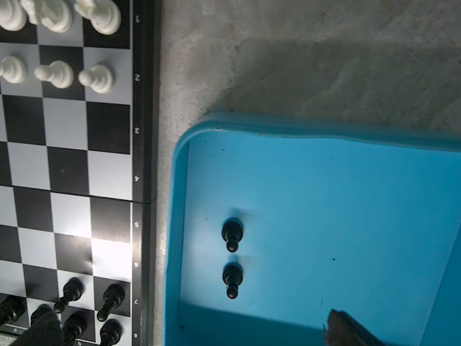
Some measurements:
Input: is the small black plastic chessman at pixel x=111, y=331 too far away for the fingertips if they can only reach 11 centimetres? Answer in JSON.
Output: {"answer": true}
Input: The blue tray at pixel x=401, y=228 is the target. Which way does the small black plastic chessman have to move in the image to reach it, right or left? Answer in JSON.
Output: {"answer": "right"}
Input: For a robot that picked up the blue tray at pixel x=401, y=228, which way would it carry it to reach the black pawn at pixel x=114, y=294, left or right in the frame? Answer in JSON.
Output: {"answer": "left"}
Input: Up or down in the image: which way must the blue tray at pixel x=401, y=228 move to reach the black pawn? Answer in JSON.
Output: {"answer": "down"}
